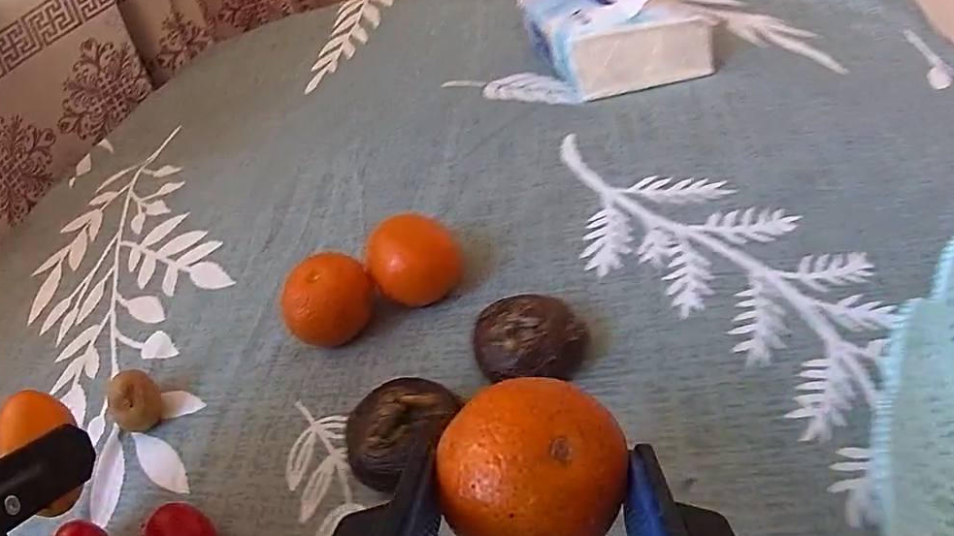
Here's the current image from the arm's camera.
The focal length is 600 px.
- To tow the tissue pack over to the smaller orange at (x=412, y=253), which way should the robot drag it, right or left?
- Left.
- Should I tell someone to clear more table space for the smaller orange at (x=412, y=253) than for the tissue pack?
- No.
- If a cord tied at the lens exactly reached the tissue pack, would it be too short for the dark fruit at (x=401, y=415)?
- No.
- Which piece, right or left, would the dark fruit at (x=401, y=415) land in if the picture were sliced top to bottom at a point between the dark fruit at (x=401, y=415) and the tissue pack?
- Left.
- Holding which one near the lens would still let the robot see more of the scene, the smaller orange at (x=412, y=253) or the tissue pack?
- The smaller orange.
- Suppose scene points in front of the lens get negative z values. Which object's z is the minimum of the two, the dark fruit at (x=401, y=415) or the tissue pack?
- The tissue pack.
